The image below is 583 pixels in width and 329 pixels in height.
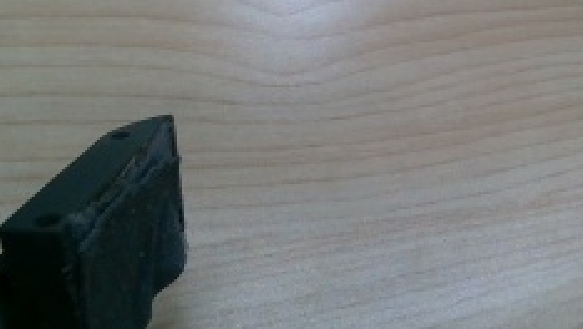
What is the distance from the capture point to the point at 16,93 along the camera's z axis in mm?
129

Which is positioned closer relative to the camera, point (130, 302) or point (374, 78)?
point (130, 302)

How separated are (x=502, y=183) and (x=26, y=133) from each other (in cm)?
11.4

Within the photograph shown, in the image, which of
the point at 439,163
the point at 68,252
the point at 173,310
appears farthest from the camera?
the point at 439,163

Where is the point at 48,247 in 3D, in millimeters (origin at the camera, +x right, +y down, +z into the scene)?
(-27, 9, 64)

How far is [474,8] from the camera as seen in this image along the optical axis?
179 mm

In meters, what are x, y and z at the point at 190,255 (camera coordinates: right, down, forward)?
(-0.020, 0.019, 0.114)

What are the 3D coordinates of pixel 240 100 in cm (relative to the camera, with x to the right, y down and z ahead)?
(-1.3, -1.6, 13.8)

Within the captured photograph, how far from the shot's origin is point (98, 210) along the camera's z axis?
70 millimetres

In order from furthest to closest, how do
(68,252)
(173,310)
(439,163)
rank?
(439,163), (173,310), (68,252)

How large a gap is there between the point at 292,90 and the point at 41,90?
2.36 inches

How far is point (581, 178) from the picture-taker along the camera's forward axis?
14.2cm

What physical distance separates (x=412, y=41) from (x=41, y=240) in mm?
128

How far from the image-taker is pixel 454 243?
123 millimetres

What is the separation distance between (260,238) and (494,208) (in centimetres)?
5.9

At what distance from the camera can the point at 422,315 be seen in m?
0.112

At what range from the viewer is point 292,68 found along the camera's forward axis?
0.147m

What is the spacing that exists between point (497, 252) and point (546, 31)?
0.096 meters

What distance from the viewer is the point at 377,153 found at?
13.5cm

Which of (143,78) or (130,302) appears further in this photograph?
(143,78)

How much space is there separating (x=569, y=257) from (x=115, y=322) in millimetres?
103

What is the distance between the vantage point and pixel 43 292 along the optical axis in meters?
0.067
